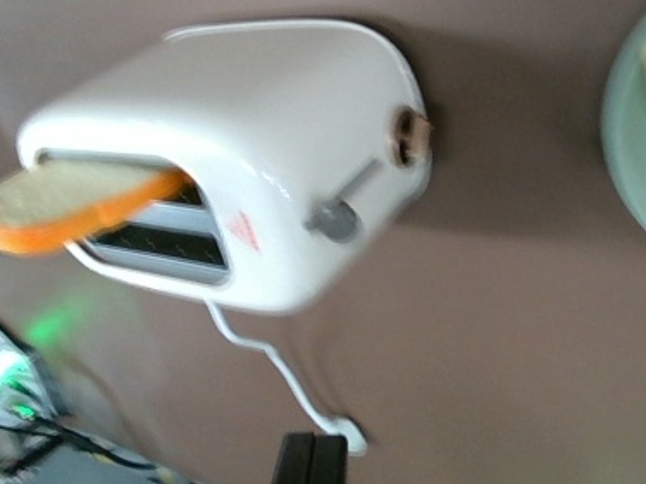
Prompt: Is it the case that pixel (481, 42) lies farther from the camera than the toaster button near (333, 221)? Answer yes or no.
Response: yes

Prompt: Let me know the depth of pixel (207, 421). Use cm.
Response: The estimated depth of pixel (207, 421) from the camera is 90.3 cm.

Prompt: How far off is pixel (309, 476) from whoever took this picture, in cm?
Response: Along the camera's viewing axis, pixel (309, 476) is 12.9 cm out.

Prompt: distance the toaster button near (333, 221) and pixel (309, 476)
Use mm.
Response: Measured point to point, the toaster button near (333, 221) and pixel (309, 476) are 213 mm apart.

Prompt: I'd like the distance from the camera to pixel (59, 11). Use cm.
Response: Pixel (59, 11) has a depth from the camera of 58.9 cm.

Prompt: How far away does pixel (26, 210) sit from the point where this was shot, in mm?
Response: The range from the camera to pixel (26, 210) is 356 mm.

